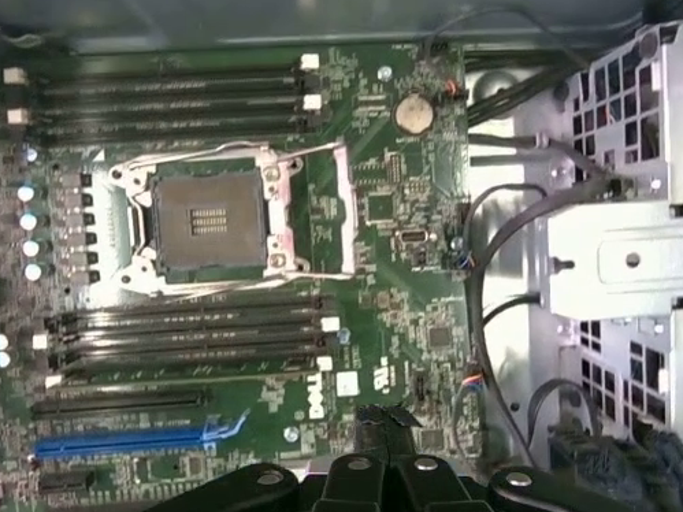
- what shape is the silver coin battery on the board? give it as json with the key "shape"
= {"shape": "round"}
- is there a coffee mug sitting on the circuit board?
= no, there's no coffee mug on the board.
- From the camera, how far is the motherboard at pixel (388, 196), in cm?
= 29.5
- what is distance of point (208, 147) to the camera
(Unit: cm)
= 28.8
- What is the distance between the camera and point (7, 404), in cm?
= 29.4
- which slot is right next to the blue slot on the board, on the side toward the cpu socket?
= a long black slot is next to the blue one.
